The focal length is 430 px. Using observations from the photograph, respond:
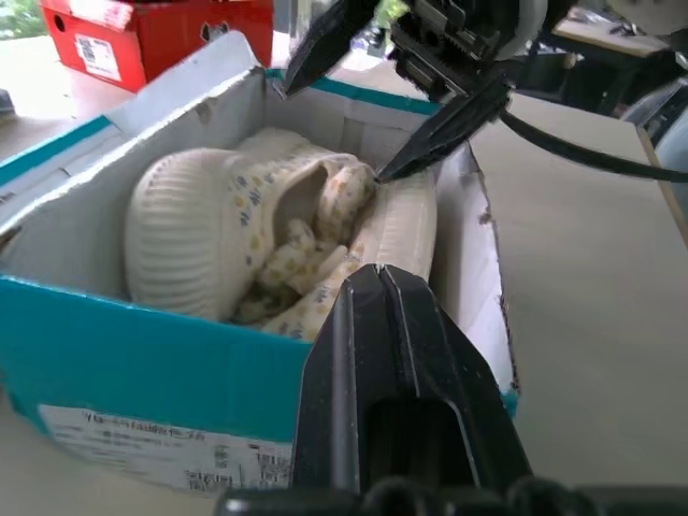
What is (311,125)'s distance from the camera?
0.906ft

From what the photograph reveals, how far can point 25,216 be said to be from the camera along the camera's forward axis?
4.64 inches

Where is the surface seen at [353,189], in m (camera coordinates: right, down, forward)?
(0.005, -0.032, 0.190)

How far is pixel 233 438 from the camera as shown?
0.411 feet

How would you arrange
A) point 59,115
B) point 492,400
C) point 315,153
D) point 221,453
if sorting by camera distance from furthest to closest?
point 59,115
point 315,153
point 221,453
point 492,400

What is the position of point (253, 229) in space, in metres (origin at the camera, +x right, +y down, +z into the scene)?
(-0.036, -0.013, 0.172)

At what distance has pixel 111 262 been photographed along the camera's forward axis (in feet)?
0.507

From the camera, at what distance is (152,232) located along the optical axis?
146 millimetres

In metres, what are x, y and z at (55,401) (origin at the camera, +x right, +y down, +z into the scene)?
(-0.088, 0.043, 0.128)

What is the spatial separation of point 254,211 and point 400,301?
0.375ft

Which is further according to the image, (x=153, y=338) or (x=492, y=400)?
(x=153, y=338)

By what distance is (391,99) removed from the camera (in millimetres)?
262

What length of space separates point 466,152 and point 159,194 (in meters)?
0.141

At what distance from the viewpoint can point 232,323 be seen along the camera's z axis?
6.92 inches

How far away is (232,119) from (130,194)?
0.090 meters

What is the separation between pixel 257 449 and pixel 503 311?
83 mm

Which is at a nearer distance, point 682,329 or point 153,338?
point 153,338

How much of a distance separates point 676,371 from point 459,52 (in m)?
0.212

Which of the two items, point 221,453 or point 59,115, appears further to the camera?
point 59,115

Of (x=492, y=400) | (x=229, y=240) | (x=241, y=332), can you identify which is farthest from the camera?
(x=229, y=240)

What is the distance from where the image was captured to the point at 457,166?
21.4 centimetres

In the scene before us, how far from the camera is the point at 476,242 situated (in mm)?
161

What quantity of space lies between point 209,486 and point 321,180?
0.435ft
